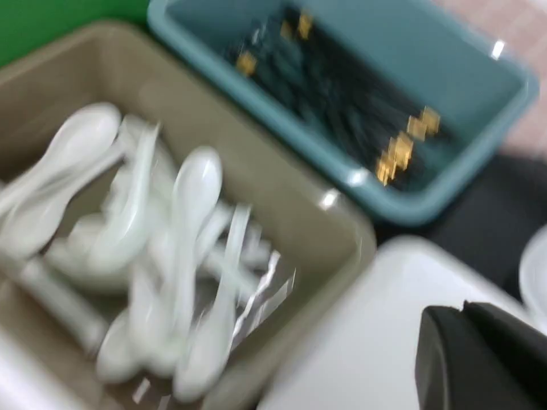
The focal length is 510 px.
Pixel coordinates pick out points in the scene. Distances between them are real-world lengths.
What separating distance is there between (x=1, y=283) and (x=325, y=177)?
23.4 cm

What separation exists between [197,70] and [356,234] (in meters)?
0.188

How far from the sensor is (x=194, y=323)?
0.360m

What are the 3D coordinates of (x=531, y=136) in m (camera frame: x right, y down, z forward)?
(0.268, -0.071, 0.541)

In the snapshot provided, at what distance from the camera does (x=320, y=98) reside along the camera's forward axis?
1.698 feet

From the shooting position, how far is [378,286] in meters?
0.438

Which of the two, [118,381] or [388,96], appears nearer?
[118,381]

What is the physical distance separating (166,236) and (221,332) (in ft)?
0.305

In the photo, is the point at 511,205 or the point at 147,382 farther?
the point at 511,205

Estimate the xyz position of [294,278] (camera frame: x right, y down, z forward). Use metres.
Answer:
(0.017, 0.059, 0.410)

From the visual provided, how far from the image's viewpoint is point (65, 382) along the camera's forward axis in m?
0.287

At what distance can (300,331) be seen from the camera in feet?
1.071

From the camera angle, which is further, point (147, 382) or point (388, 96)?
point (388, 96)

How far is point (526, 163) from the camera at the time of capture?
524 millimetres

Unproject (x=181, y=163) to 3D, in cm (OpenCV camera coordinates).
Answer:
(-7.9, -3.6, 44.2)

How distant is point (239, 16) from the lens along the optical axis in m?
0.528

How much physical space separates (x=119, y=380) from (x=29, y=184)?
17.1 cm

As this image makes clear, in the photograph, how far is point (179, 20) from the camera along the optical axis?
46.0cm

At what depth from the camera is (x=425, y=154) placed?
0.499 metres

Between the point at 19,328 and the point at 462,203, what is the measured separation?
388 mm

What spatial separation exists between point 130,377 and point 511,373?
0.977ft
